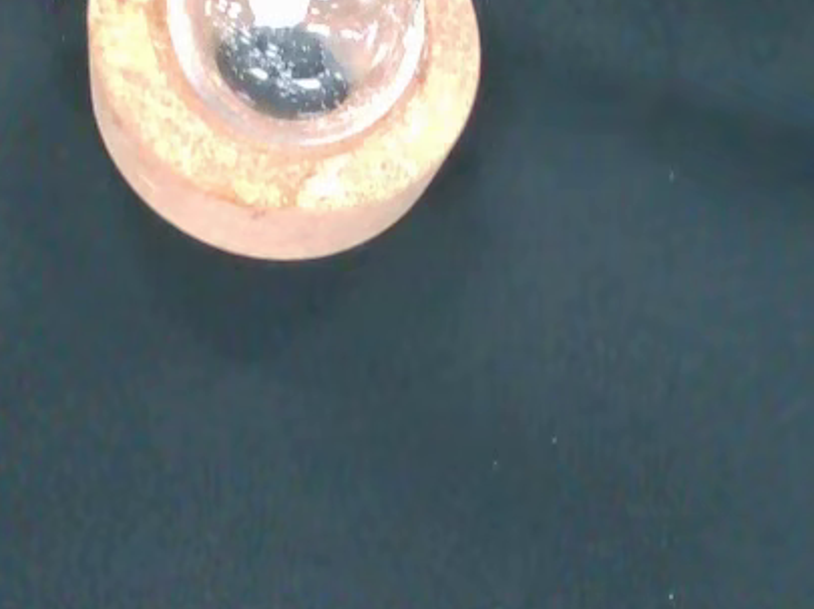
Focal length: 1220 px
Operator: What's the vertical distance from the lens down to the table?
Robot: 251 millimeters
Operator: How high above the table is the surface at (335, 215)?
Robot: 24 millimeters
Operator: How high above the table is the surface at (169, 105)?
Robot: 29 millimeters
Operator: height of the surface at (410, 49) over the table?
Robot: 33 millimeters
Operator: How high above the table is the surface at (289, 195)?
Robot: 28 millimeters
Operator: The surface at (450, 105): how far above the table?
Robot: 28 millimeters
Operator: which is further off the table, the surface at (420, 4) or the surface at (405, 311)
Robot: the surface at (420, 4)
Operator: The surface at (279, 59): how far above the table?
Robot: 36 millimeters
